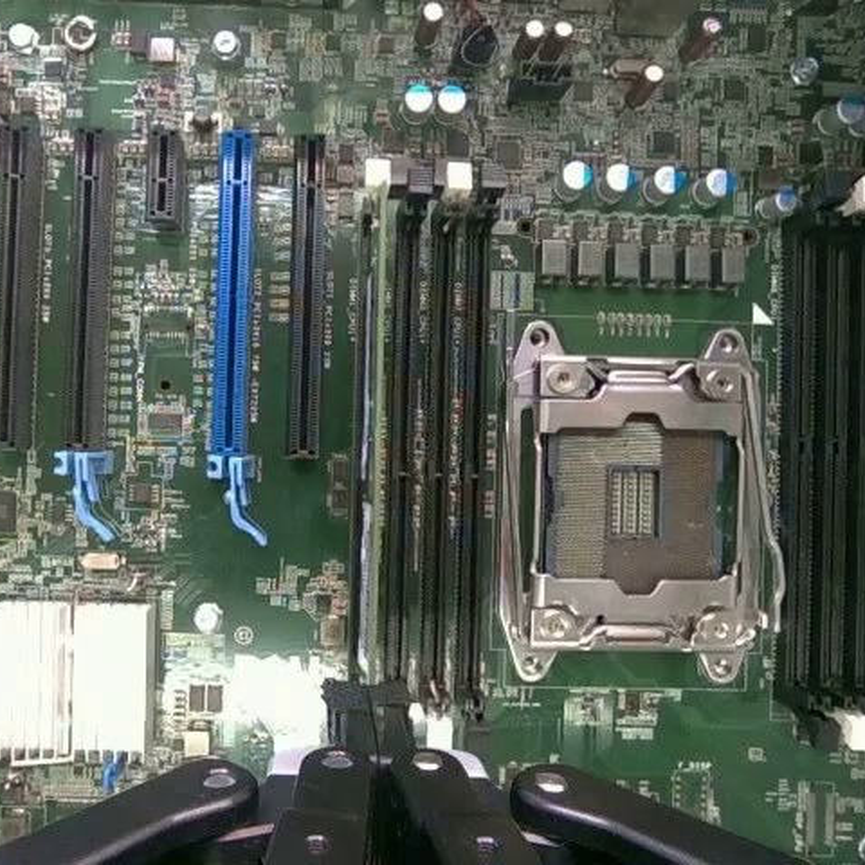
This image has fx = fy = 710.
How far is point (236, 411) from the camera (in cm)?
19.8
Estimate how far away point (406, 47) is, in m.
0.209
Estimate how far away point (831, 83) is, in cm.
21.2
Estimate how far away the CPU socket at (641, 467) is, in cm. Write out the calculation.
True size ~ 8.4 cm
Endpoints: (640, 648), (643, 357)
Size in the image = sqrt((643 - 640)**2 + (648 - 357)**2) = 291 px
Depth = focal length * true size / size in the image = 710 * 8.4 / 291 = 20.5 cm
